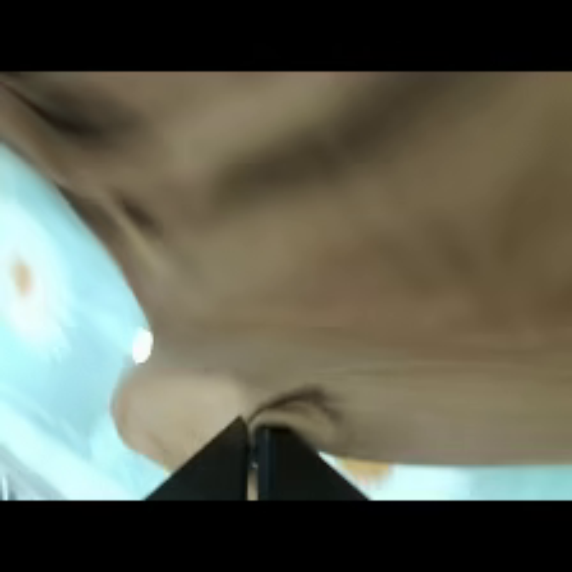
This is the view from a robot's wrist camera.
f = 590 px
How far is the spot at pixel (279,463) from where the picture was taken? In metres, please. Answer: 0.153
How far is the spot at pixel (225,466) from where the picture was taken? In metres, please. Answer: 0.149
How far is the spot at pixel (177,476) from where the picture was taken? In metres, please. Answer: 0.143
